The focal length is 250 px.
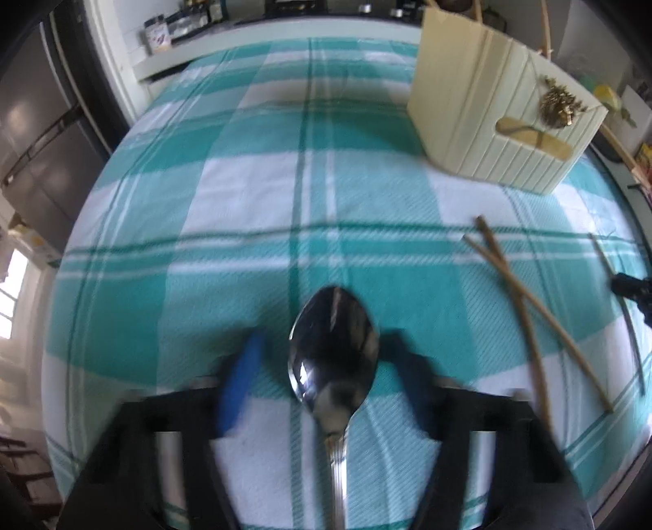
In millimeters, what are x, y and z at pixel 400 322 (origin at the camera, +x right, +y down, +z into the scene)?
(39, 27, 124)

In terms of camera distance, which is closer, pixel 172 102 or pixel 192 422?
pixel 192 422

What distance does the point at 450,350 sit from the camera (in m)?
0.116

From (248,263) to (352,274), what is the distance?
0.058m

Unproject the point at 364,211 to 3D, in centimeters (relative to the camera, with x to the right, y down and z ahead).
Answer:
(2.6, -3.7, 15.5)

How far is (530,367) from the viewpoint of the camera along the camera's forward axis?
0.107m

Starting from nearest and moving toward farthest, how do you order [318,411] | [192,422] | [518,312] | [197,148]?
[192,422]
[318,411]
[518,312]
[197,148]

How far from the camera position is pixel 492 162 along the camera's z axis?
6.02 inches

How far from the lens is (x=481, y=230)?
15.0cm

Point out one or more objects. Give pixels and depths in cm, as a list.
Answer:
- desk [244, 204]: 15.9 cm
- cream utensil holder [501, 118]: 11.6 cm

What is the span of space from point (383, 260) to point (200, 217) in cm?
12.2

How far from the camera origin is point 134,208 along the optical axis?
16.2 centimetres

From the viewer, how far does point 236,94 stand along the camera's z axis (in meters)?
0.244

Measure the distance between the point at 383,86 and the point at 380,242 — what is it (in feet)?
0.792

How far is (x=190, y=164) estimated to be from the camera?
18.1 centimetres

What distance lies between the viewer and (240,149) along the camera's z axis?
7.36 inches

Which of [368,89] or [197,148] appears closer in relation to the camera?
[197,148]

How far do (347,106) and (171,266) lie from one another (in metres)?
0.219
